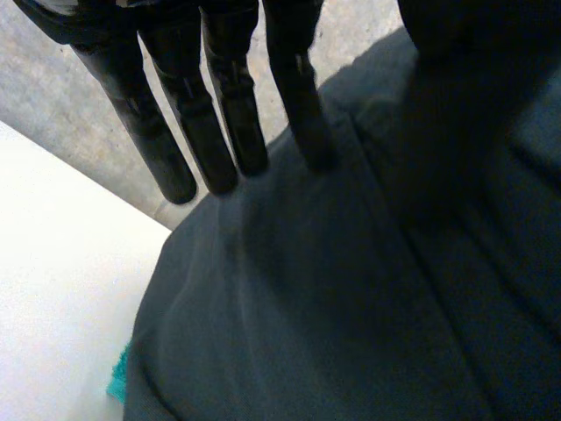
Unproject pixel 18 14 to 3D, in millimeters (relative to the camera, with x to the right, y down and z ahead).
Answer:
(-316, -240, 412)

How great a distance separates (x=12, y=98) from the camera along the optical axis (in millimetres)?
430

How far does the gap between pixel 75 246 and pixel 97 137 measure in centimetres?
17.7

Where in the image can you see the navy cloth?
[307,307]

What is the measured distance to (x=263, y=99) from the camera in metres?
0.496

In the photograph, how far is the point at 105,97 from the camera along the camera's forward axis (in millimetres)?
452

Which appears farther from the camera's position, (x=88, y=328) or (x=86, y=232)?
(x=86, y=232)

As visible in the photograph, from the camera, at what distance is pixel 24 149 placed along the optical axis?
414 millimetres

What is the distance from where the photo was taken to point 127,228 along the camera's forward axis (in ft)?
1.428

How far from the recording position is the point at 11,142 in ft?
1.345

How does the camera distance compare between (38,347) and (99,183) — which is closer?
(38,347)

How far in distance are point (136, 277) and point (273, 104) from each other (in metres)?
0.299

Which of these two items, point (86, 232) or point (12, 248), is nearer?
point (12, 248)

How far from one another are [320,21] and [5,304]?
19.30 inches

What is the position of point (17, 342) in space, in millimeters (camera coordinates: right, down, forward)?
(-190, 93, 246)

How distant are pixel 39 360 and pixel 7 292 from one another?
6.4 centimetres

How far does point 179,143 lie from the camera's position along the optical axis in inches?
19.22

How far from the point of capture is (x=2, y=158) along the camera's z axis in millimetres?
383
